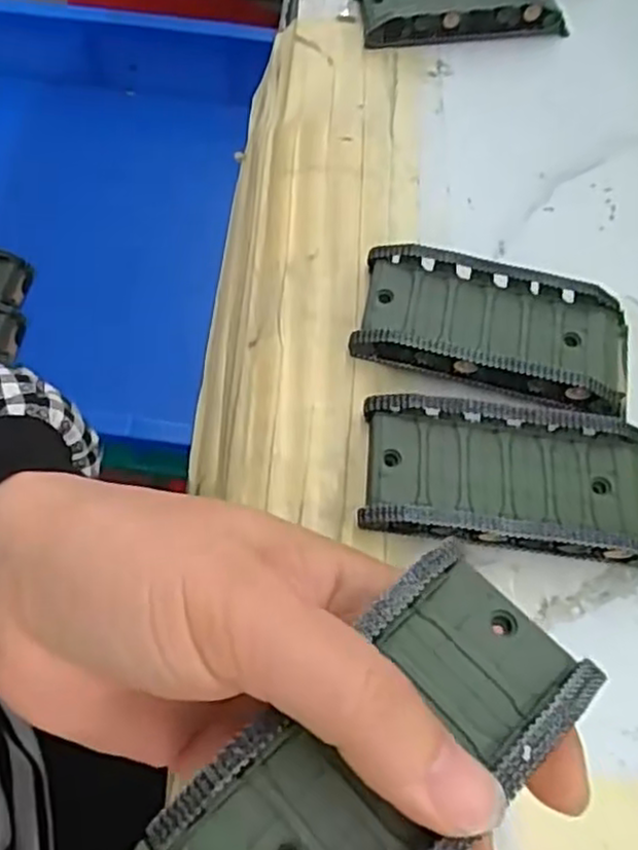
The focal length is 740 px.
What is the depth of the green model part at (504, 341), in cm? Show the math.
Edge pixels: (366, 297), (627, 356)
Physical span ≈ 9.5 cm
Span in the image = √((627 - 366)² + (356 - 297)²) = 268 px
Depth = focal length × physical span / span in the image = 740 × 9.5 / 268 = 26.2 cm
